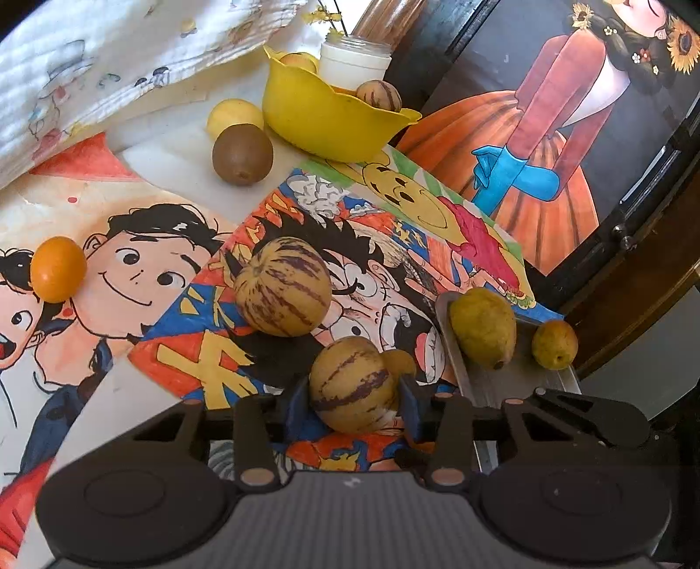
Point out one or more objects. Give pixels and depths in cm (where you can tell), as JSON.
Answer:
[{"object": "pear", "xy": [484, 326], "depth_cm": 23.3}, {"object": "orange", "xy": [58, 269]}, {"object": "kiwi", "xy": [242, 154], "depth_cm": 23.6}, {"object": "tabletop", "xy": [175, 157], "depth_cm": 24.2}, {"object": "small yellow fruit", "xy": [554, 345], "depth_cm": 27.7}, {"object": "striped melon", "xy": [353, 385], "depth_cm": 13.7}]

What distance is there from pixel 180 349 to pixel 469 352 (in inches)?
8.03

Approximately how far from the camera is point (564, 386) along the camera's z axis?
0.303m

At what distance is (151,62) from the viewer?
15.6 cm

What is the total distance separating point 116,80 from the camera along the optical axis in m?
0.136

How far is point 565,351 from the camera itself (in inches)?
10.73

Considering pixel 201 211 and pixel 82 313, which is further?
pixel 201 211

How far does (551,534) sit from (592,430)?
0.499 feet

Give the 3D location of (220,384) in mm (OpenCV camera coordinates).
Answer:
(-64, 39, 144)

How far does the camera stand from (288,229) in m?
0.253

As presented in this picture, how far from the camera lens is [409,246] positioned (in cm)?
32.0

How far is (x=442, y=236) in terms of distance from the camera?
1.282 feet

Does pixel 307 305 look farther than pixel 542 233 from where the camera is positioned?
No

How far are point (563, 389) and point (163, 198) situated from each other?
42.8 centimetres

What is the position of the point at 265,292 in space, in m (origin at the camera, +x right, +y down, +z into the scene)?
(-0.042, -0.006, 0.151)

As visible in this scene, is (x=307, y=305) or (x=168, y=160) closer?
(x=307, y=305)

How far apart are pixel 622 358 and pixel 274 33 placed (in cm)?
97.6

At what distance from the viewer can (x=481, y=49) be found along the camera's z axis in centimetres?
51.1
